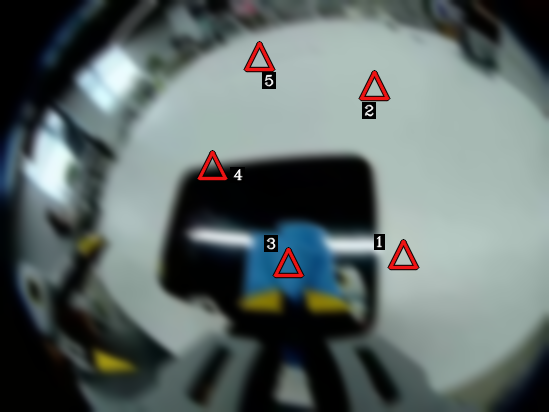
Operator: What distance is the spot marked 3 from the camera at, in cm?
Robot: 10.8
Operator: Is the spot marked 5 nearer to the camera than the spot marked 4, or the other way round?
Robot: spot marked 4
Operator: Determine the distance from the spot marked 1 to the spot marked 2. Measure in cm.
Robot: 24.2
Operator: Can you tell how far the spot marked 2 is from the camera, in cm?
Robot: 20.2
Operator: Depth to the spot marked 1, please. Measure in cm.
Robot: 12.2
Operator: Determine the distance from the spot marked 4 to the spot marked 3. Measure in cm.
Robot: 16.2
